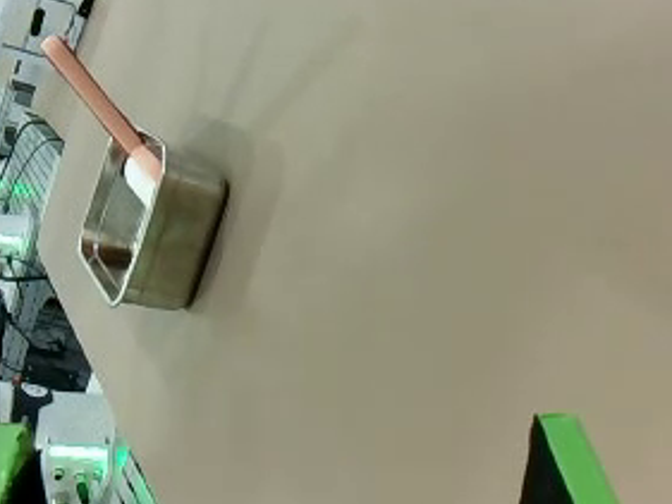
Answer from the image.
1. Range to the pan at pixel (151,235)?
594mm.
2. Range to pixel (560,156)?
343mm.
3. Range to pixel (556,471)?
122mm.
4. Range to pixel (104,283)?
671mm.
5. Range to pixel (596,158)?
325mm.
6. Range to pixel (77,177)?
1076mm.
